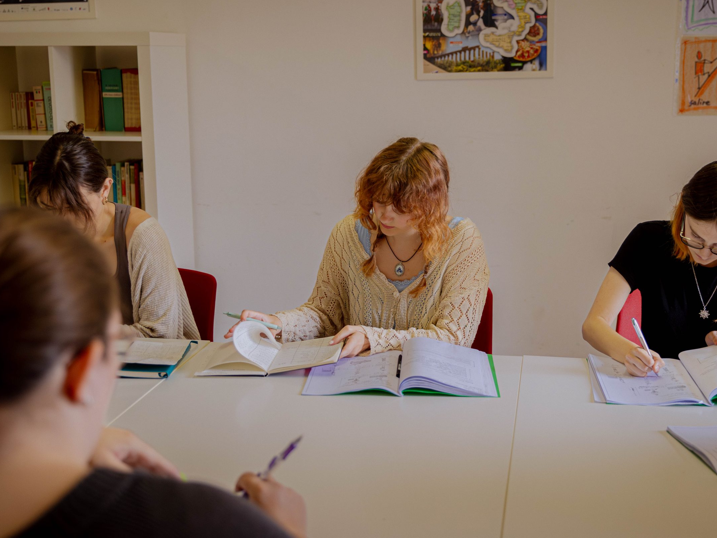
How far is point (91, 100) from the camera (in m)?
3.074
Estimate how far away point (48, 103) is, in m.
3.078
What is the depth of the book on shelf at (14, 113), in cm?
320.3
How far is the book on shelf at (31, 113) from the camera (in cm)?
317.4
